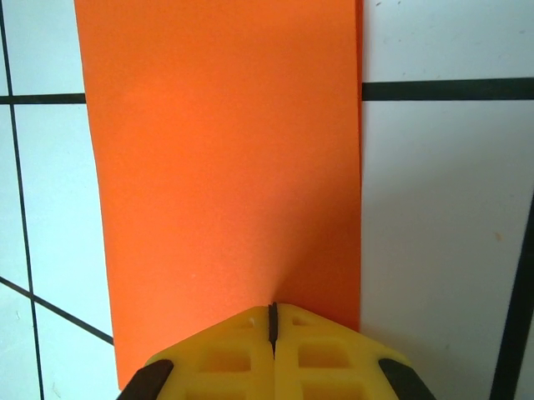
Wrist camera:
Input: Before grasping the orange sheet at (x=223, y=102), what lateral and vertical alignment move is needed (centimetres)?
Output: Left by 1.4 centimeters / up by 5.7 centimeters.
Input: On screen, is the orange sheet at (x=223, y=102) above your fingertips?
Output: Yes.
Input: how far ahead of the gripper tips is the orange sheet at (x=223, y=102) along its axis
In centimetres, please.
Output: 2.5 centimeters.
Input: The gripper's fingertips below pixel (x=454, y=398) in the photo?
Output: No.
